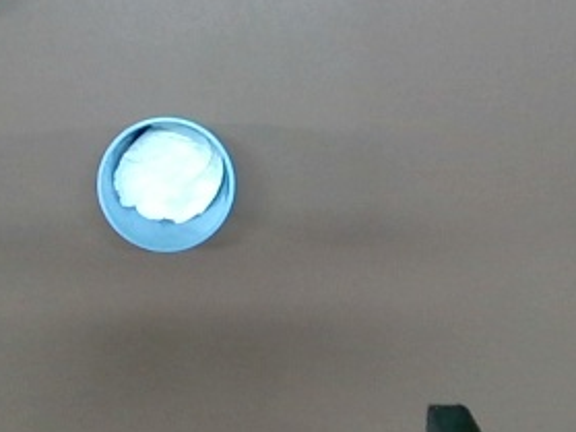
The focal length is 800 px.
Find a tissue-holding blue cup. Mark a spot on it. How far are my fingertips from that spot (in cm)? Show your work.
Where the fingertips would meet: at (193, 423), depth ≈ 16.4 cm
Tissue-holding blue cup: at (162, 236), depth ≈ 54.0 cm
Ahead = object depth - fingertip depth = 54.0 - 16.4 = 37.6 cm
Right of the fingertips ≈ -4.5 cm
Down from the fingertips ≈ 1.6 cm
Total distance = sqrt(ahead^2 + right^2 + down^2) = sqrt(37.6^2 + (-4.5)^2 + 1.6^2) = 37.9 cm
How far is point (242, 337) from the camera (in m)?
0.575
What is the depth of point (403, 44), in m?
0.561
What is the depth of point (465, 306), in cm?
57.7
